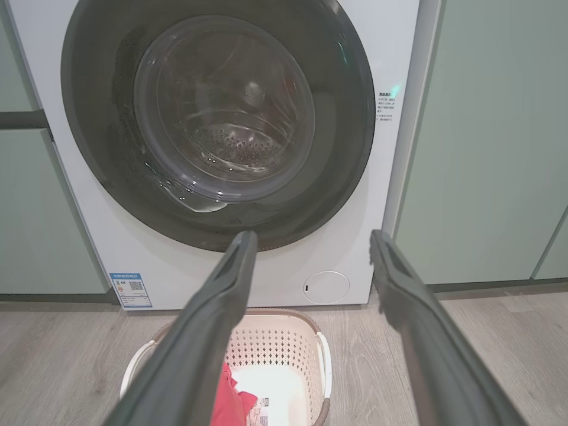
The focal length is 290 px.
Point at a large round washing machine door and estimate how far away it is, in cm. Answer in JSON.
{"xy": [218, 119], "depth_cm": 51.1}
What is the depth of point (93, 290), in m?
0.653
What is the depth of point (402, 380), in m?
0.599
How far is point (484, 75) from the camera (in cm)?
49.5
